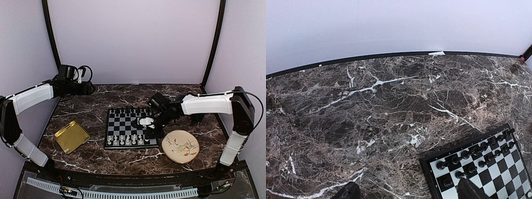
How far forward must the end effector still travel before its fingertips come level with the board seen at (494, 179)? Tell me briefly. 13.3 centimetres more.
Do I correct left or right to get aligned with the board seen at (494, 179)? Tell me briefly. Right!
